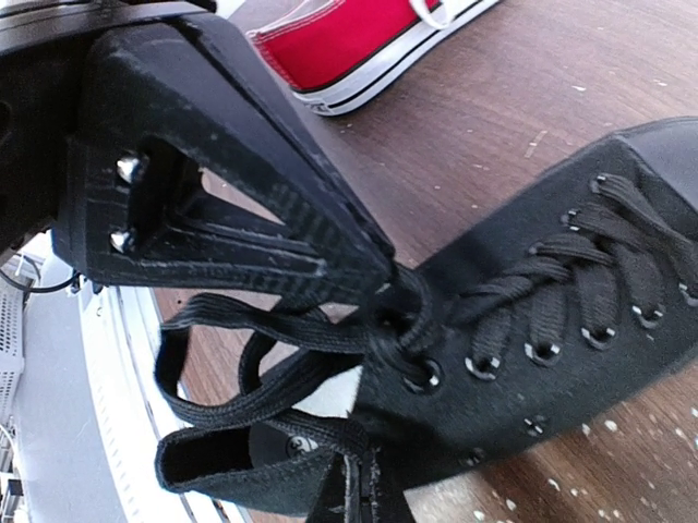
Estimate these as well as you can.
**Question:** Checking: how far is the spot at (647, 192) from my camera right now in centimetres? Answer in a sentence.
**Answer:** Relative to the camera, the spot at (647, 192) sits at a depth of 8.9 cm.

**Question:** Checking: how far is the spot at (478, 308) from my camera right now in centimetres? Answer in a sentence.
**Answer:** Relative to the camera, the spot at (478, 308) sits at a depth of 8.9 cm.

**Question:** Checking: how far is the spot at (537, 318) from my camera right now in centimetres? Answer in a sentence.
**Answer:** Relative to the camera, the spot at (537, 318) sits at a depth of 8.5 cm.

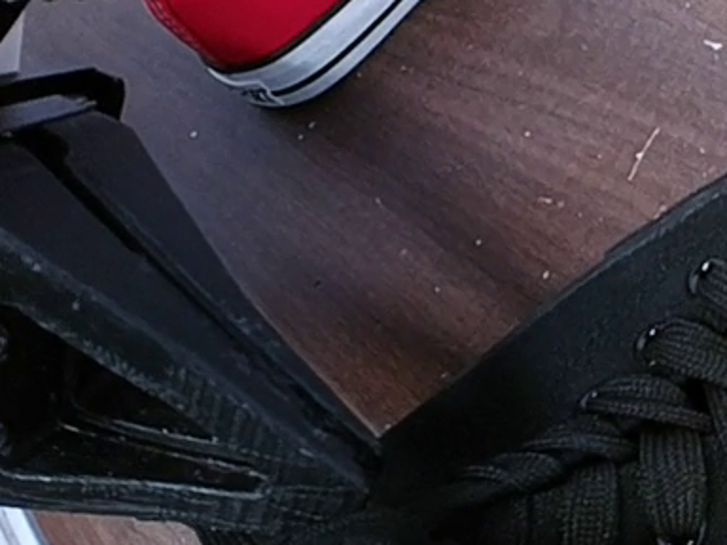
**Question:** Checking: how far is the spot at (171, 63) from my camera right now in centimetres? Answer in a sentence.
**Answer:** Relative to the camera, the spot at (171, 63) sits at a depth of 27.7 cm.

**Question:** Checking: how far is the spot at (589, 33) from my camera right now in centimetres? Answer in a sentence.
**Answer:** Relative to the camera, the spot at (589, 33) sits at a depth of 18.5 cm.

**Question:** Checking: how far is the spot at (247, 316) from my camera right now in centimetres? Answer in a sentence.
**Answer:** Relative to the camera, the spot at (247, 316) sits at a depth of 9.8 cm.

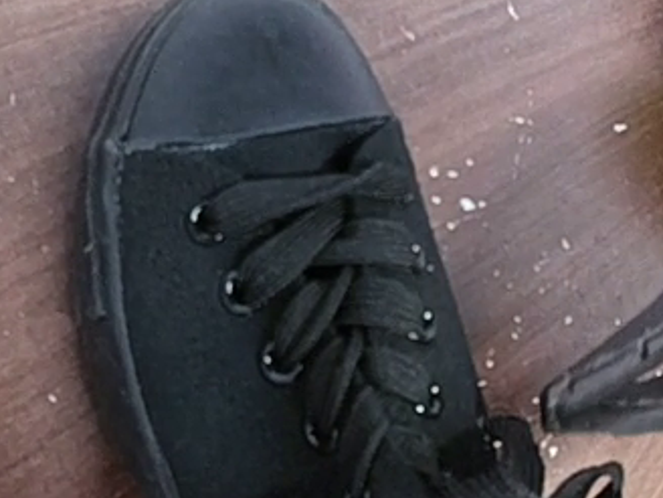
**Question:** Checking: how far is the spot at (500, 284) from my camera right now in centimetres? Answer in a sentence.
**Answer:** Relative to the camera, the spot at (500, 284) sits at a depth of 21.9 cm.

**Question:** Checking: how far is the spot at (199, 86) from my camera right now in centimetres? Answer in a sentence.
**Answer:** Relative to the camera, the spot at (199, 86) sits at a depth of 15.0 cm.

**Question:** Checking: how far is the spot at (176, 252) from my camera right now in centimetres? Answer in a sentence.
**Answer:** Relative to the camera, the spot at (176, 252) sits at a depth of 14.1 cm.

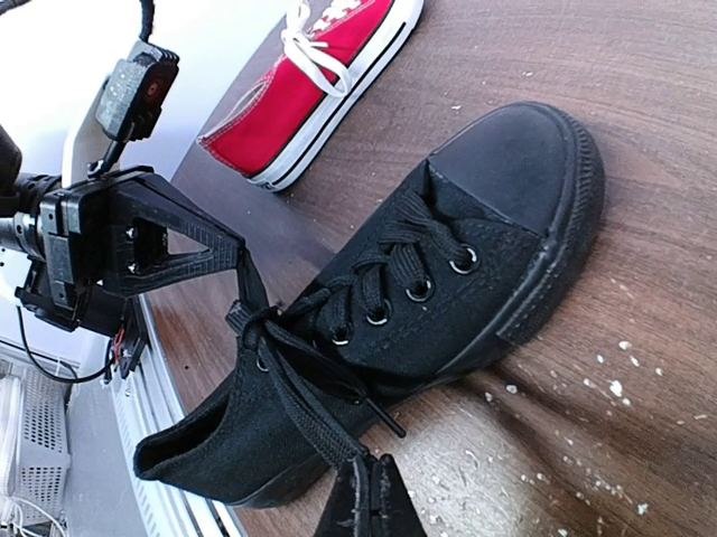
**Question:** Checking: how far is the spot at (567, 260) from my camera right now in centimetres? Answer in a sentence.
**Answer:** Relative to the camera, the spot at (567, 260) sits at a depth of 11.3 cm.

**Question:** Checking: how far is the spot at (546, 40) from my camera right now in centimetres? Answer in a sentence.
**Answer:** Relative to the camera, the spot at (546, 40) sits at a depth of 18.0 cm.

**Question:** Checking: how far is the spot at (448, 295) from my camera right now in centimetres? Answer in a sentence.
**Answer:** Relative to the camera, the spot at (448, 295) sits at a depth of 11.8 cm.

